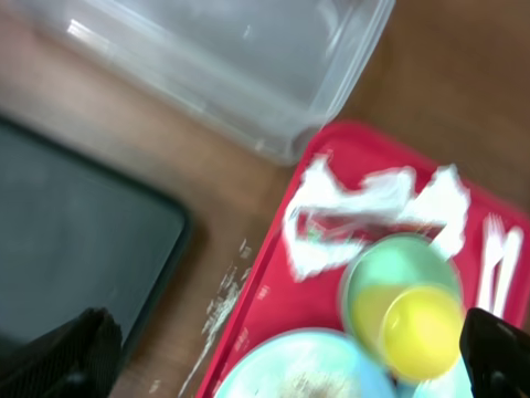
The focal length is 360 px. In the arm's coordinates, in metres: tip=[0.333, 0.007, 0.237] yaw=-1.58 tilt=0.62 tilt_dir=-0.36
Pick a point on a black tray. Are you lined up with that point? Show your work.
Black tray: pixel (63, 238)
Going straight down, the gripper lands at: (226, 267)
Gap right in the image ≈ -0.138 m
Gap up in the image ≈ 0.025 m
Image right, in the arm's axes = (cos(yaw), sin(yaw)) = (cos(-1.58), sin(-1.58)) = (-0.009, -1.000)
Image up, in the arm's axes = (-sin(yaw), cos(yaw)) = (1.000, -0.009)
Move = gap right · image right + gap up · image up = -0.138 · (-0.009, -1.000) + 0.025 · (1.000, -0.009) = (0.026, 0.138) m
Goal = tip + move = (0.333, 0.007) + (0.026, 0.138) = (0.359, 0.145) m
Distance to move = √(0.026² + 0.138²) = 0.140 m
Lined up (within 0.02 m)? 0.140 ≥ 0.02, so no
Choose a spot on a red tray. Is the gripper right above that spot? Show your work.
Red tray: pixel (282, 305)
Going straight down, the gripper lands at: (226, 267)
Gap right in the image ≈ 0.053 m
Gap up in the image ≈ -0.037 m
Image right, in the arm's axes = (cos(yaw), sin(yaw)) = (cos(-1.58), sin(-1.58)) = (-0.009, -1.000)
Image up, in the arm's axes = (-sin(yaw), cos(yaw)) = (1.000, -0.009)
Move = gap right · image right + gap up · image up = 0.053 · (-0.009, -1.000) + (-0.037) · (1.000, -0.009) = (-0.037, -0.053) m
Goal = tip + move = (0.333, 0.007) + (-0.037, -0.053) = (0.296, -0.046) m
Distance to move = √((-0.037)² + (-0.053)²) = 0.065 m
Lined up (within 0.02 m)? 0.065 ≥ 0.02, so no
